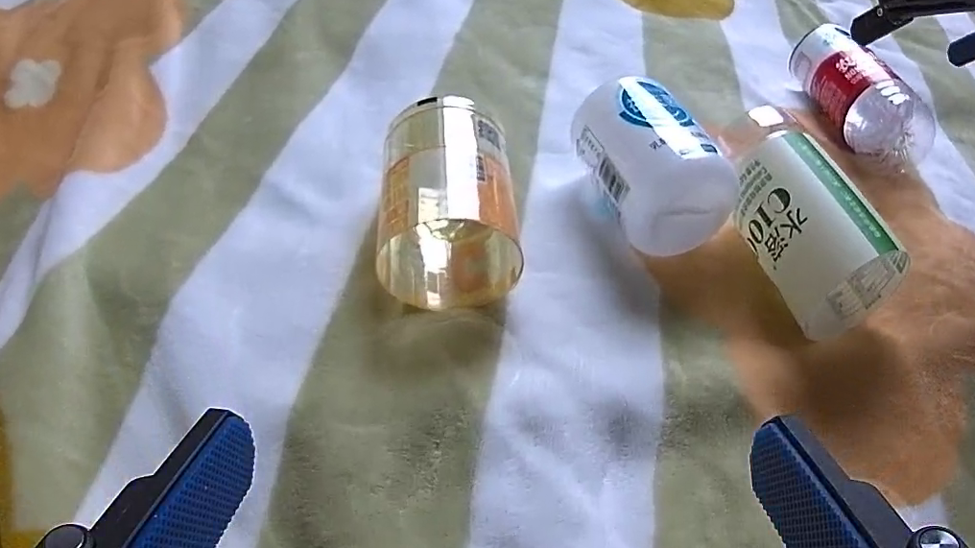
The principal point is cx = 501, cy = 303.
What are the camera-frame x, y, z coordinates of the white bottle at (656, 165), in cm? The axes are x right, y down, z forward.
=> 6.6, -3.6, 24.9
